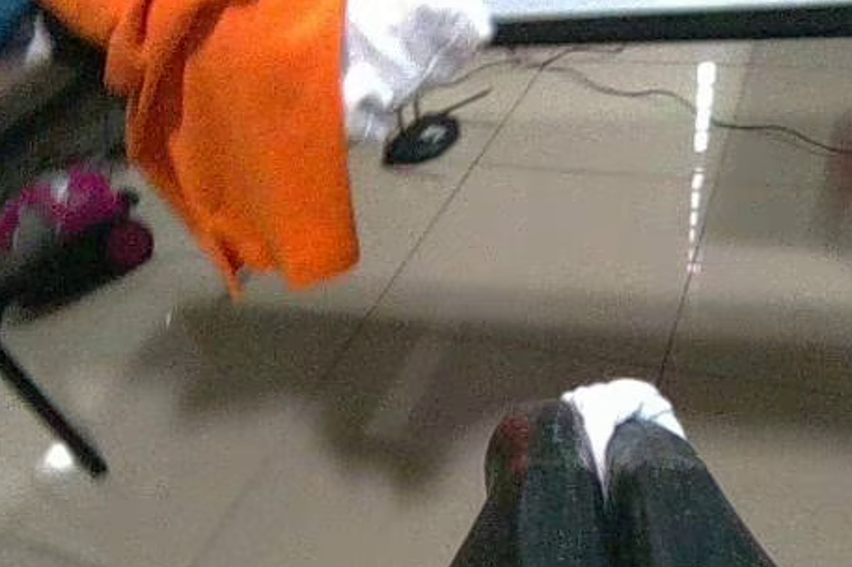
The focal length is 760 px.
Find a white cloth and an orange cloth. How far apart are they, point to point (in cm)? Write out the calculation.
White cloth: pixel (418, 23), depth ≈ 47.1 cm
Orange cloth: pixel (215, 0), depth ≈ 46.4 cm
Offset across the image ≈ 12.5 cm
Depth offset = 47.1 - 46.4 = 0.7 cm
Distance = √(offset across the image² + depth offset²) = √(12.5² + 0.7²) = 12.5 cm
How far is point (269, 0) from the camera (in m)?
0.464
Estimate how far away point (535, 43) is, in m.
0.472
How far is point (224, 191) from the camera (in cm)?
54.0
